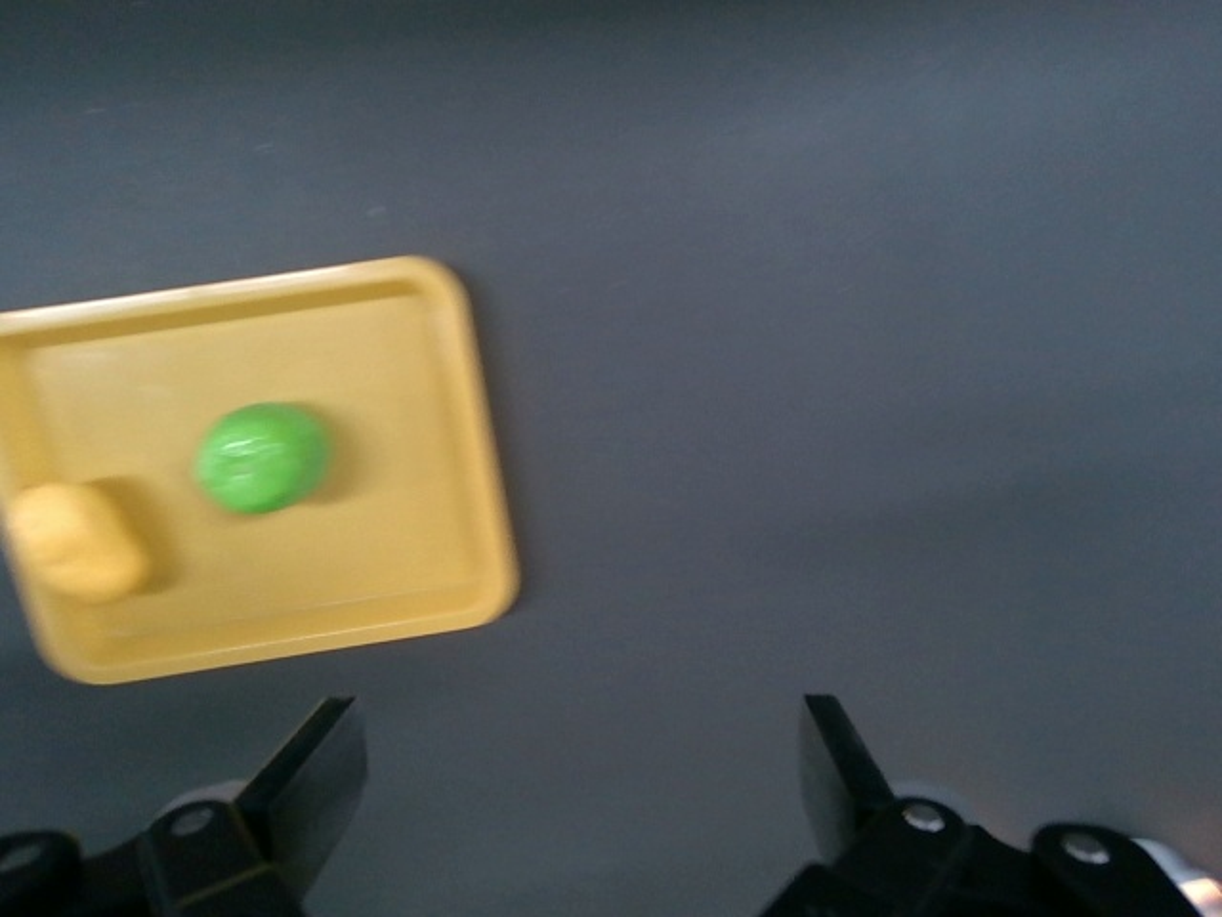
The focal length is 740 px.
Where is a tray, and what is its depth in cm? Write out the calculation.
Position in the image: (117, 386)
Edge pixels: (222, 284), (275, 657)
Apparent size = √((275 − 222)² + (657 − 284)²) = 377 px
Real size ≈ 26.5 cm
Distance = focal length × real size / apparent size = 740 × 26.5 / 377 = 52.0 cm
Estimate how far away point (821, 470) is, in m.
0.561
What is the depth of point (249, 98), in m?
0.477
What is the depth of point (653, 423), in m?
0.542
